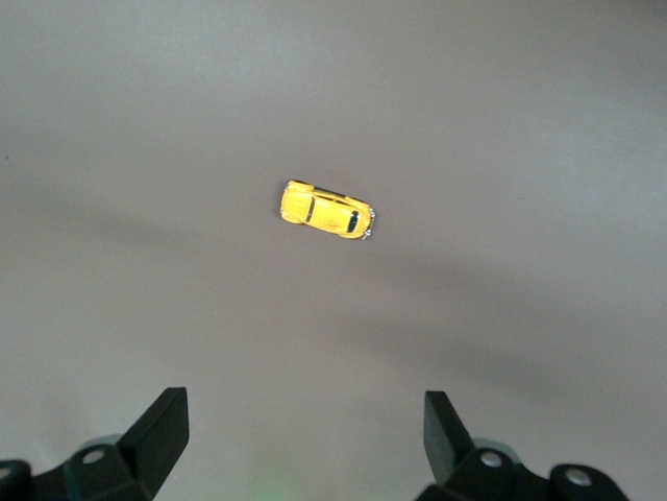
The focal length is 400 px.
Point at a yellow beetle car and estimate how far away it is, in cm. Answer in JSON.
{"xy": [339, 214], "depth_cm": 45.3}
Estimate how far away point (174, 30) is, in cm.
44.6
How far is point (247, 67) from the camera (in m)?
0.452
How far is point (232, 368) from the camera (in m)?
0.548
